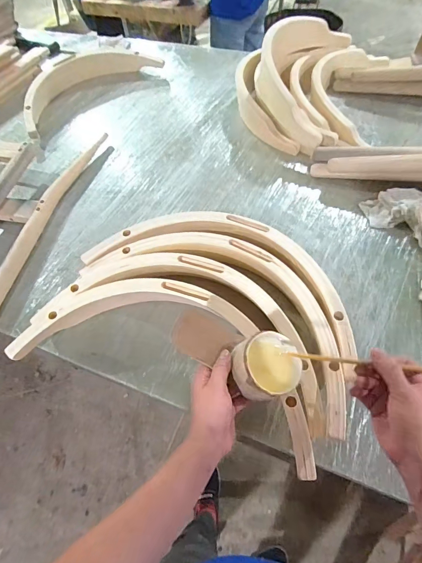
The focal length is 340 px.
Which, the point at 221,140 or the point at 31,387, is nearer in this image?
the point at 221,140

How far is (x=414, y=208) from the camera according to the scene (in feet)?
2.304

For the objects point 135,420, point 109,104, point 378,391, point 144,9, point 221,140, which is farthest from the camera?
point 144,9

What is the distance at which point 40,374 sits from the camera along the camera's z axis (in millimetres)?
1437

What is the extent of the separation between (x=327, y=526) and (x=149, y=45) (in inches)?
71.92

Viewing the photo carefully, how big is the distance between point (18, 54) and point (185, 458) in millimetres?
1456

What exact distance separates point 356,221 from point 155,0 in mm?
1565

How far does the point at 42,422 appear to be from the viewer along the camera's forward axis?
1322 mm

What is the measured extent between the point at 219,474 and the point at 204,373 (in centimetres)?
92.8

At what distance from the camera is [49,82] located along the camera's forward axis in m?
1.071

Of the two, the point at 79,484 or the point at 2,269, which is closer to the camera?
the point at 2,269

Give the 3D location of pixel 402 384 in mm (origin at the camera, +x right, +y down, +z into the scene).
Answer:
(203, 109, 358)

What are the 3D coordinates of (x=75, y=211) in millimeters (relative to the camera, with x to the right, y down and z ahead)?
(-329, -170, 823)

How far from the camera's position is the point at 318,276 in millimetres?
579

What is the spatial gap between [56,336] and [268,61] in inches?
31.80

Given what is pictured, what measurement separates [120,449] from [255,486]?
1.648 feet

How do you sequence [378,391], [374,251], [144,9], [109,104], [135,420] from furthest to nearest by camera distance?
[144,9], [135,420], [109,104], [374,251], [378,391]

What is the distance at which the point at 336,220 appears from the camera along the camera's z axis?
75.3 cm

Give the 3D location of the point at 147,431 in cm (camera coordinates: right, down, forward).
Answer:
(-24.3, 57.4, 129.2)

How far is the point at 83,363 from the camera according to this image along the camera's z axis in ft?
2.020

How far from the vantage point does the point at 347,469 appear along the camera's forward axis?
487 millimetres

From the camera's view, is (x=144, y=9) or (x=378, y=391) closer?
(x=378, y=391)

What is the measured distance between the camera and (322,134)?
0.821 meters
